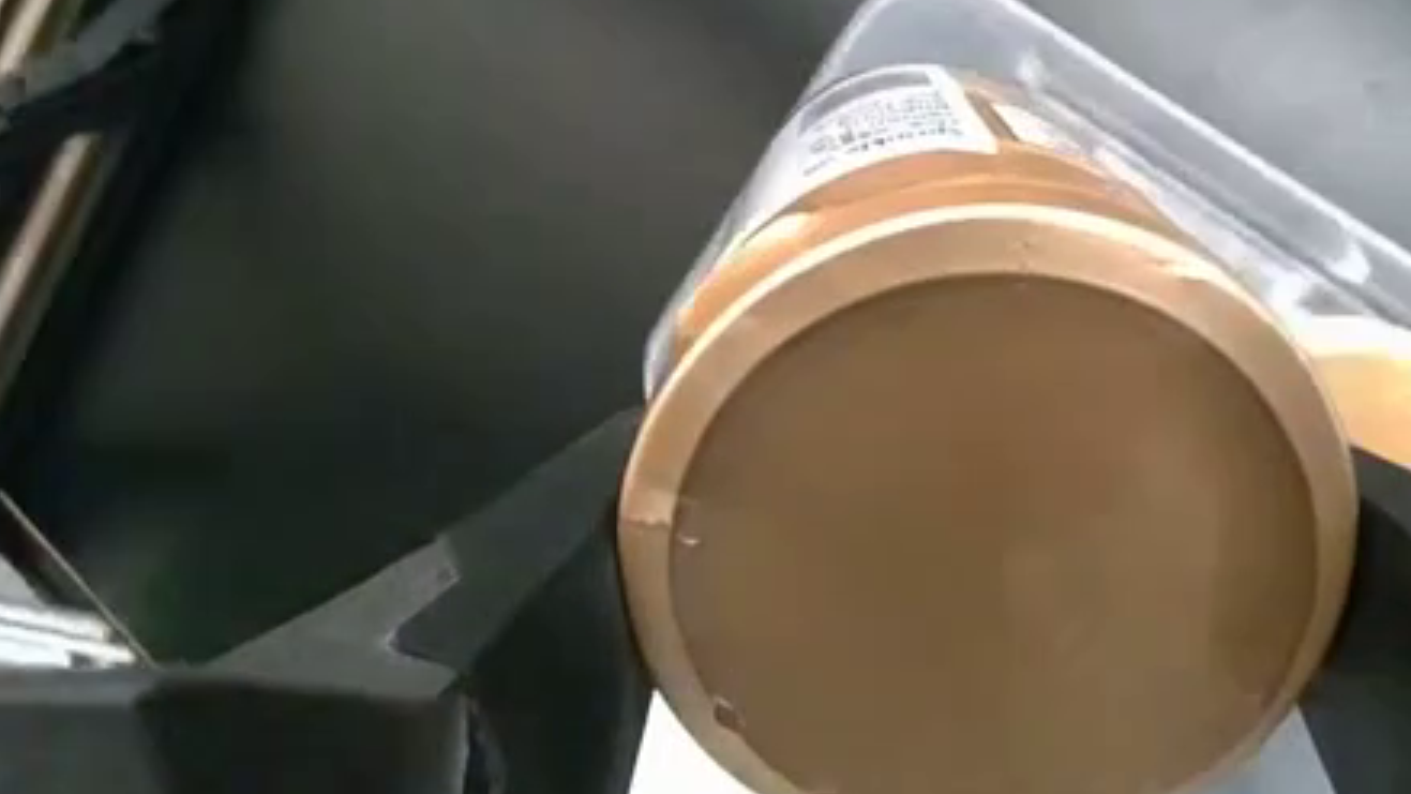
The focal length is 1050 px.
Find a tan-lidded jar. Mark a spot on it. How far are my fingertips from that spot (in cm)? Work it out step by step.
Where the fingertips would meet: pixel (961, 454), depth ≈ 10.9 cm
Tan-lidded jar: pixel (988, 496), depth ≈ 7.7 cm
Ahead = object depth - fingertip depth = 7.7 - 10.9 = -3.2 cm
Right of the fingertips ≈ -0.1 cm
Down from the fingertips ≈ -0.2 cm
Straight-line distance = √(ahead² + right² + down²) = √((-3.2)² + (-0.1)² + (-0.2)²) = 3.2 cm
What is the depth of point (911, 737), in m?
0.080
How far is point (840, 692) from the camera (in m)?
0.079
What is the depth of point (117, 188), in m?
0.448
